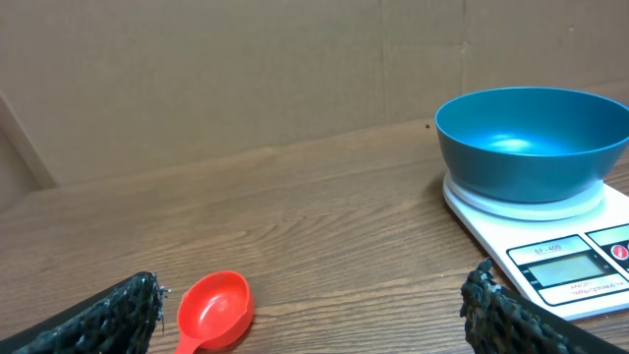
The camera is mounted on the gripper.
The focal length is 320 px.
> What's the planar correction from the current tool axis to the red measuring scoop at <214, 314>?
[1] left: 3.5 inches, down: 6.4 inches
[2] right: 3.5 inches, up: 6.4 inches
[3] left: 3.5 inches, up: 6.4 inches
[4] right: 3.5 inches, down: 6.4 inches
[1]
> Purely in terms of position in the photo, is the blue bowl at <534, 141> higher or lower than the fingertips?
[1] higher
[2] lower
[1]
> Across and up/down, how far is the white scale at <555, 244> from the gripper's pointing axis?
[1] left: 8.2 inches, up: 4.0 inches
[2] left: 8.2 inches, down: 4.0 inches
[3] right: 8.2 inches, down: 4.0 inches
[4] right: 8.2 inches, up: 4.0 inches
[3]
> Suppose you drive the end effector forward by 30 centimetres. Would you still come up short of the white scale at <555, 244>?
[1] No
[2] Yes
[1]
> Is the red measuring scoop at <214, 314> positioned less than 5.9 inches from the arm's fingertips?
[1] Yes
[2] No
[2]
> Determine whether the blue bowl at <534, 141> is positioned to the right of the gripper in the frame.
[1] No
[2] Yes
[2]
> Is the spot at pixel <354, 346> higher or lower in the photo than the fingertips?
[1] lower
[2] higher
[1]
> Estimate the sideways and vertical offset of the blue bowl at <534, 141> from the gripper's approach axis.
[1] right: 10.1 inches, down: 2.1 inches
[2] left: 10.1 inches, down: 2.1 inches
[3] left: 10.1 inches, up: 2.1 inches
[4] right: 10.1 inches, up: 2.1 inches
[1]
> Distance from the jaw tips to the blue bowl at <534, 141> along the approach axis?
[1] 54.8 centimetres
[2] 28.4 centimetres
[2]
